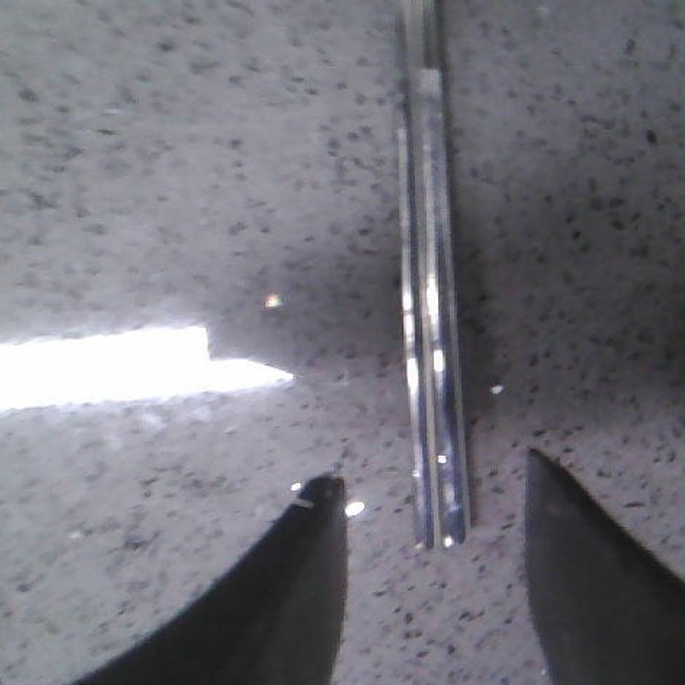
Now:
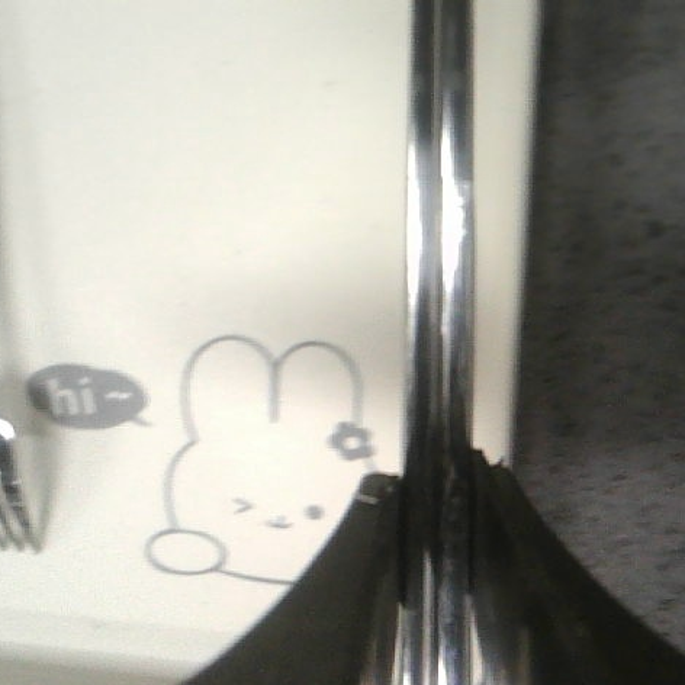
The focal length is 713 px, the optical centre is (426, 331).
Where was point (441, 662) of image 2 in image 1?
out of view
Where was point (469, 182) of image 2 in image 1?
moved
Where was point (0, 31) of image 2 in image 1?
out of view
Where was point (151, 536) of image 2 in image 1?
out of view
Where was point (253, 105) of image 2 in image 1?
out of view
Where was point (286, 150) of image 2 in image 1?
out of view
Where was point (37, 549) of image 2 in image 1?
out of view
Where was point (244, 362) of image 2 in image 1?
out of view
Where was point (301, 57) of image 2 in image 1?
out of view
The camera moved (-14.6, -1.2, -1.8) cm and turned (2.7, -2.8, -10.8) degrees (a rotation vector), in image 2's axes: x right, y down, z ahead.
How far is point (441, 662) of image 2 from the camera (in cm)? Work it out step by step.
Same point in image 1: out of view, so can't triangulate
Depth by eye ~ 11.1 cm
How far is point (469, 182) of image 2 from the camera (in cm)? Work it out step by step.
Same point in image 1: it moved, so can't triangulate
Depth by eye ~ 11.0 cm
